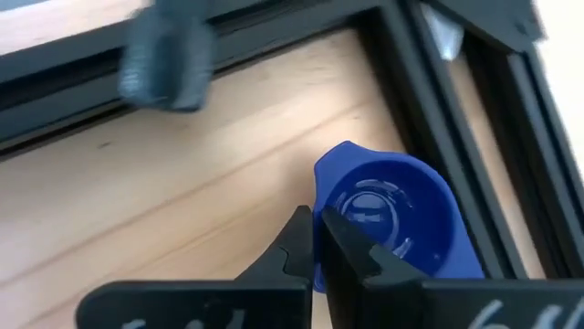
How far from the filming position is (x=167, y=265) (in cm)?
10.9

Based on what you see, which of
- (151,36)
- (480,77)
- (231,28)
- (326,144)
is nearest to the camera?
(151,36)

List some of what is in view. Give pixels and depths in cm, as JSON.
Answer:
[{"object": "blue cup", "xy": [392, 219], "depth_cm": 12.4}]

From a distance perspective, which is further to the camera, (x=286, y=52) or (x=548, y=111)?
(x=548, y=111)

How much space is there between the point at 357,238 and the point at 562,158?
15.4 centimetres

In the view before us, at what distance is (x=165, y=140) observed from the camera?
11.0cm

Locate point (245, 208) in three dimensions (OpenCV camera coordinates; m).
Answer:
(-0.017, 0.017, 0.117)

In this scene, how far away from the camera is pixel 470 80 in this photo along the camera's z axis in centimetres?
15.3

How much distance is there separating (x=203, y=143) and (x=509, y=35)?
6.21 inches

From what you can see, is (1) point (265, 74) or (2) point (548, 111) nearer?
(1) point (265, 74)

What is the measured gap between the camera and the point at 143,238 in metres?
0.107

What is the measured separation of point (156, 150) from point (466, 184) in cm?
13.6

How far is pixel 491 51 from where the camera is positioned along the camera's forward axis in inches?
5.98

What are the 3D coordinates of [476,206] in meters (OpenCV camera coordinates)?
(0.090, 0.020, 0.140)

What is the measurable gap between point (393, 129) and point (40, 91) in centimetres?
13.5

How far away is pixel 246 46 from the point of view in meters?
0.108

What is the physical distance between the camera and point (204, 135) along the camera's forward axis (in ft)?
0.373

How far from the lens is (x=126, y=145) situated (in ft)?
0.347
